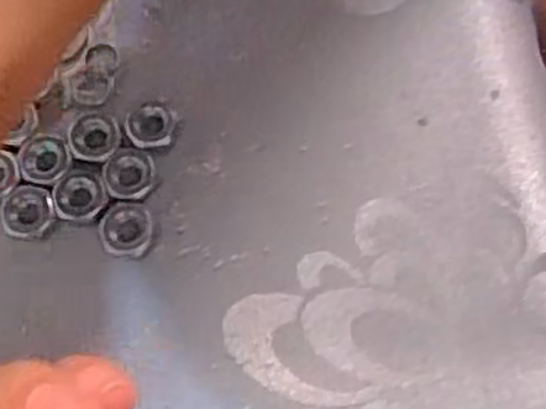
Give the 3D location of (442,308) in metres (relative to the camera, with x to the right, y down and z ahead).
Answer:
(0.041, 0.025, 0.205)

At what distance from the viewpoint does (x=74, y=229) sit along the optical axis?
0.205 m

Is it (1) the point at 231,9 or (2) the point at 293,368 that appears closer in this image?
(2) the point at 293,368

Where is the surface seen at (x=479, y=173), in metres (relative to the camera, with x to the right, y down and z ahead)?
(0.053, -0.008, 0.213)

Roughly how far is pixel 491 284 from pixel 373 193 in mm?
36

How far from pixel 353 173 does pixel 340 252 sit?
0.069 ft

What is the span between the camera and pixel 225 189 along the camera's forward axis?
0.211 m

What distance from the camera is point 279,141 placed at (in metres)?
0.215

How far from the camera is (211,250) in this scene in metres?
0.206

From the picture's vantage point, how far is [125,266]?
203 mm

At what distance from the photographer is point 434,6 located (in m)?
0.226

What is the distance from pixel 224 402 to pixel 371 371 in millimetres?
36

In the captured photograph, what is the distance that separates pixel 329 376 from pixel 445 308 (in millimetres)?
33

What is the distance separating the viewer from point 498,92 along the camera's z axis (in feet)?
0.722

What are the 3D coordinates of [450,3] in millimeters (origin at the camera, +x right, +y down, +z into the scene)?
(48, -55, 227)

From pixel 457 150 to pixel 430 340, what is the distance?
49 mm

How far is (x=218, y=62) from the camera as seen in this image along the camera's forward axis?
0.724ft

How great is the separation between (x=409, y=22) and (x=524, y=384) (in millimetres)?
98

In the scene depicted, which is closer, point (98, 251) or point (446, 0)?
point (98, 251)

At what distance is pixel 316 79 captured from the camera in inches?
8.66
